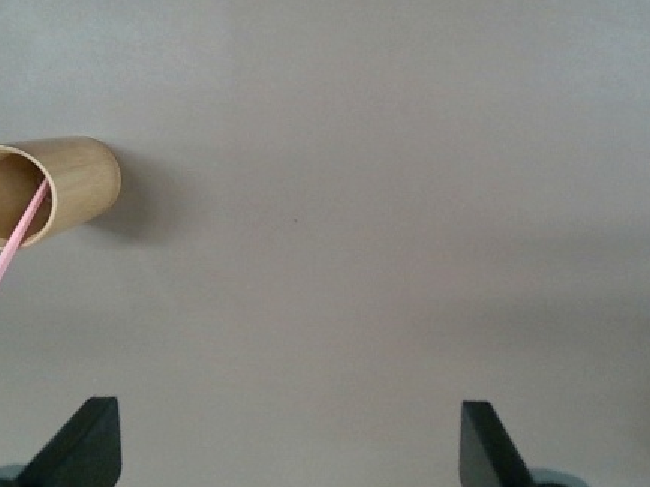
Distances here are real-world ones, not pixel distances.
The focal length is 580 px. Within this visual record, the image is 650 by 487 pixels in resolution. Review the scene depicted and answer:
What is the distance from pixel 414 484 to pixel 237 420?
195 millimetres

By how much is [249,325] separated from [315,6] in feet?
1.01

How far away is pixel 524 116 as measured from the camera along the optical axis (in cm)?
51.8

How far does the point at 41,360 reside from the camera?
1.963 feet

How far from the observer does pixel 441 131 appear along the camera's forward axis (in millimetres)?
525

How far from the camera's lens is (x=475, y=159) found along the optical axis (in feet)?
1.74

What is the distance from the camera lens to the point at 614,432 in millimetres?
593

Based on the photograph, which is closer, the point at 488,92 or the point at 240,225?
the point at 488,92

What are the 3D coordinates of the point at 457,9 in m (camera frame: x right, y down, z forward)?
(0.117, -0.207, 0.498)

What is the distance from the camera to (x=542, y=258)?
1.807ft

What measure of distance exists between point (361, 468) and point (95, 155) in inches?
15.99

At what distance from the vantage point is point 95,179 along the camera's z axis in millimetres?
491

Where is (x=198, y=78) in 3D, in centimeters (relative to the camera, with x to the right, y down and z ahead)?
(-11.6, -15.1, 52.2)

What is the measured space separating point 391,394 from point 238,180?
0.26m

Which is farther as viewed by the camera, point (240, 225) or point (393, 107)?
point (240, 225)

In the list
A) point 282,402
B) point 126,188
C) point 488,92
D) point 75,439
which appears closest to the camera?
point 75,439

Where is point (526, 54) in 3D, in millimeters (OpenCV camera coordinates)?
(181, -169, 505)

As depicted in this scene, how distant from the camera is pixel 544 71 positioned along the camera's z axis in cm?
50.8

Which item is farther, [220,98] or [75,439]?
[220,98]

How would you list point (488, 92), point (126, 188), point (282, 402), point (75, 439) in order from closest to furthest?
1. point (75, 439)
2. point (488, 92)
3. point (126, 188)
4. point (282, 402)

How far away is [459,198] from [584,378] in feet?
0.74

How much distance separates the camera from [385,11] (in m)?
0.50

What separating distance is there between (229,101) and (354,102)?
114 millimetres
